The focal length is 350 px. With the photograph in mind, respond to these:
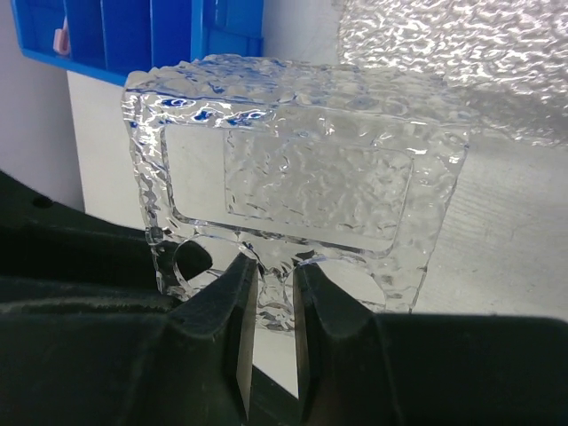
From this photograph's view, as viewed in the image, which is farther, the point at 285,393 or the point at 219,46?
the point at 285,393

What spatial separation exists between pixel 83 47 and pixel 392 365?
512 mm

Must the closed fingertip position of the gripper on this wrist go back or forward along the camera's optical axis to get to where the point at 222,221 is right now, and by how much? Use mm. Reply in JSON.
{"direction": "back", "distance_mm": 27}

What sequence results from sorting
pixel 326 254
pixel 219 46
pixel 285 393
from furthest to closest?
pixel 285 393 → pixel 219 46 → pixel 326 254

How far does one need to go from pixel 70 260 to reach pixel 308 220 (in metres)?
0.110

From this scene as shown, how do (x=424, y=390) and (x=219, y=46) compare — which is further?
(x=219, y=46)

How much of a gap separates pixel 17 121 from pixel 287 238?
669 mm

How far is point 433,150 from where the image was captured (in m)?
0.096

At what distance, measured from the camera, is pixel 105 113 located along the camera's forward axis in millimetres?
531

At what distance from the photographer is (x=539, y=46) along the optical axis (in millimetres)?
207

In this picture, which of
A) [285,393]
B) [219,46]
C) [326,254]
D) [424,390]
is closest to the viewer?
[424,390]

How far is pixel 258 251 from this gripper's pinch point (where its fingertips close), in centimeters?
2.4

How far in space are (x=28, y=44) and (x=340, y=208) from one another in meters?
0.522

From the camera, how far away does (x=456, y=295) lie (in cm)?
28.3

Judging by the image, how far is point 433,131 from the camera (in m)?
0.093

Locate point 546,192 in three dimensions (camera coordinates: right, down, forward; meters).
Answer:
(0.173, -0.013, 0.226)

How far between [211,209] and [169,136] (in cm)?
2.8

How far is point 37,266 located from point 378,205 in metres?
0.151

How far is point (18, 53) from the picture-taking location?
0.554 m

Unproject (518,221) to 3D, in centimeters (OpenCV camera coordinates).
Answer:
(16.5, 0.7, 24.1)

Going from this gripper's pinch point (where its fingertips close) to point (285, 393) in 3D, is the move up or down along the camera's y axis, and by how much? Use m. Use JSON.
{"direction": "down", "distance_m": 0.221}

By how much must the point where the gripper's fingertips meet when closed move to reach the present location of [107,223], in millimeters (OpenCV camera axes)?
(-73, -14, 1)

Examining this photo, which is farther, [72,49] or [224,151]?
[72,49]

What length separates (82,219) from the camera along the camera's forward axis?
152 mm

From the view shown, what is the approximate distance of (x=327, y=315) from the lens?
7.6 cm

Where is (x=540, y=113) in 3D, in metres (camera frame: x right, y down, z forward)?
(0.161, -0.062, 0.216)

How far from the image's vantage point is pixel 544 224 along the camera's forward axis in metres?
0.232
